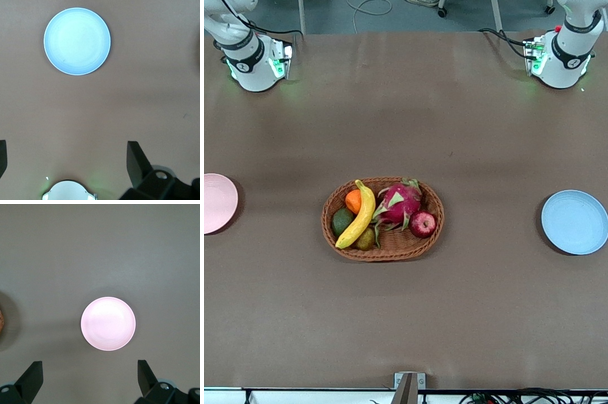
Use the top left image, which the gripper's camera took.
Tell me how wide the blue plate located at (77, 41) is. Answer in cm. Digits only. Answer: 20.2
